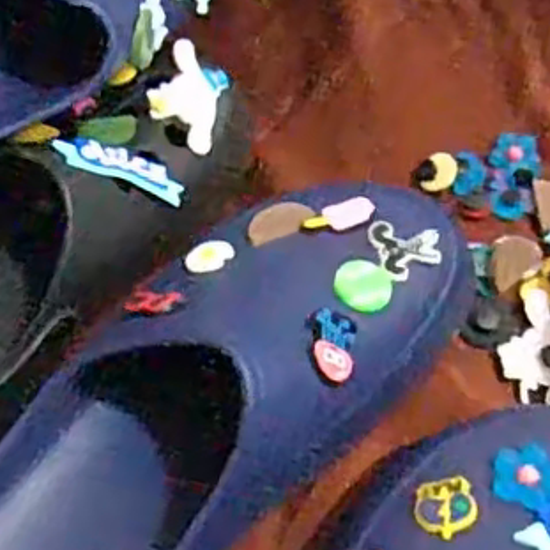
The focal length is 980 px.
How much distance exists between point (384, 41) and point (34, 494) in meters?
0.343

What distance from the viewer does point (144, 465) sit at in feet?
1.377

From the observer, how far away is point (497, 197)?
1.688 feet

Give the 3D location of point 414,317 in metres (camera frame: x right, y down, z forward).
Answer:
(0.058, 0.017, 0.421)

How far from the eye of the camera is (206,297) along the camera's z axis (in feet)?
1.410

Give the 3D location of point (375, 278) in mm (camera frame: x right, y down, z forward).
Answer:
(41, 1, 411)

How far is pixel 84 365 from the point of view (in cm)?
41.7

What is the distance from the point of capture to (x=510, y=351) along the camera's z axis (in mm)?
463

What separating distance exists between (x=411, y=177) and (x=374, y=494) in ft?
0.648

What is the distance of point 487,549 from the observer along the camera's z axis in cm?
35.6

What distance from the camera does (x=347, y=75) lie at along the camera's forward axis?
58.3 cm

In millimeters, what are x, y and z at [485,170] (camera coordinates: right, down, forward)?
(110, -55, 523)

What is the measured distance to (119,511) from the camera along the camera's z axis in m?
0.414

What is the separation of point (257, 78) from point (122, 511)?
0.897 ft

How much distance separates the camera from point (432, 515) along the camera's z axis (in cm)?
36.9
